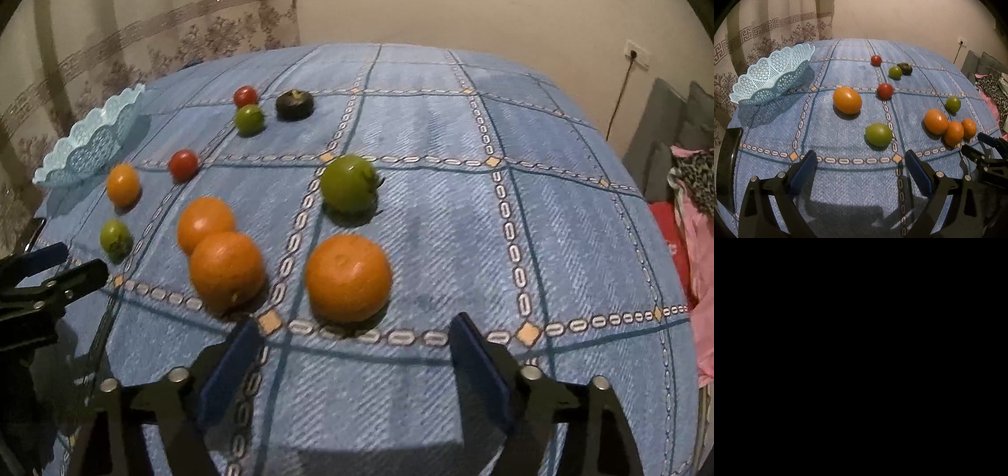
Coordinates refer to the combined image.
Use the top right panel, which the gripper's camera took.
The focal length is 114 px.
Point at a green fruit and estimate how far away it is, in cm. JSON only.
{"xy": [879, 134], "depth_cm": 12.1}
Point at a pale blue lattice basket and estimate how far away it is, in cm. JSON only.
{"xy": [773, 73], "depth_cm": 21.6}
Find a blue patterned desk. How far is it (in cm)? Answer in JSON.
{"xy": [842, 183], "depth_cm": 10.6}
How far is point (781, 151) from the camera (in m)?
0.12
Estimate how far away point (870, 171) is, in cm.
11.7
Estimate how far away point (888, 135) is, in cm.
12.3
